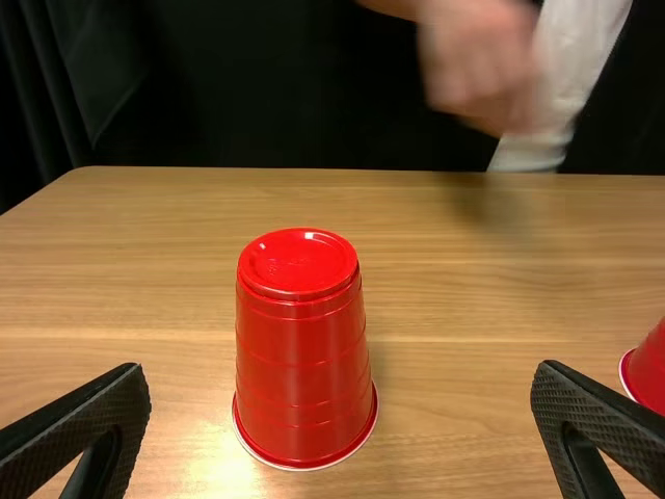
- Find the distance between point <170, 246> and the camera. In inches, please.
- 16.7in
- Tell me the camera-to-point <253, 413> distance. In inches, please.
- 8.6in
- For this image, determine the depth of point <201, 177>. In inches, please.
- 22.9in
